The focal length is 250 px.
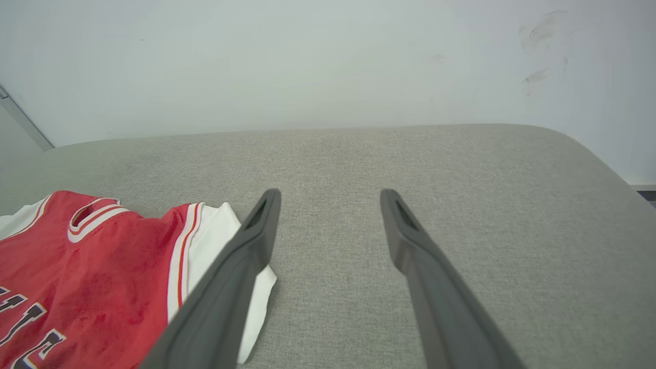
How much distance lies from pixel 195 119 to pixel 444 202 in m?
0.65

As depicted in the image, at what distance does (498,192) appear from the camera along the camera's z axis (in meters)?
0.28

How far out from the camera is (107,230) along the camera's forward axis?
22.0 cm

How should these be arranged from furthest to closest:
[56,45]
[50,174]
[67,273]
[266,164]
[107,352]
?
[56,45]
[50,174]
[266,164]
[67,273]
[107,352]

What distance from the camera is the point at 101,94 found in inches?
25.54

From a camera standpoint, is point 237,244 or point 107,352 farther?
point 107,352

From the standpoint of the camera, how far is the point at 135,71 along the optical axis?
0.60 meters

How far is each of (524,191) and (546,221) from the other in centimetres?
4.6

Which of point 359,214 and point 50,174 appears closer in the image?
point 359,214

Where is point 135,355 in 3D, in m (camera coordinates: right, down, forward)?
(-0.144, 0.132, 0.180)

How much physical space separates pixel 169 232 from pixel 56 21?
2.285 ft

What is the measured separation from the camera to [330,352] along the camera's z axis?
0.592ft

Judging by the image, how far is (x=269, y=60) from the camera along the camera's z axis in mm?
553

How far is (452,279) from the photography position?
68 mm

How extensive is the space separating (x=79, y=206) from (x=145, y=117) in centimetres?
46.9

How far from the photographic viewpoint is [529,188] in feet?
0.94

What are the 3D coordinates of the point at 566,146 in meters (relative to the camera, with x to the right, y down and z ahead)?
(0.357, -0.051, 0.358)

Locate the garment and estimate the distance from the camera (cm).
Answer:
(98, 267), 20.0 cm
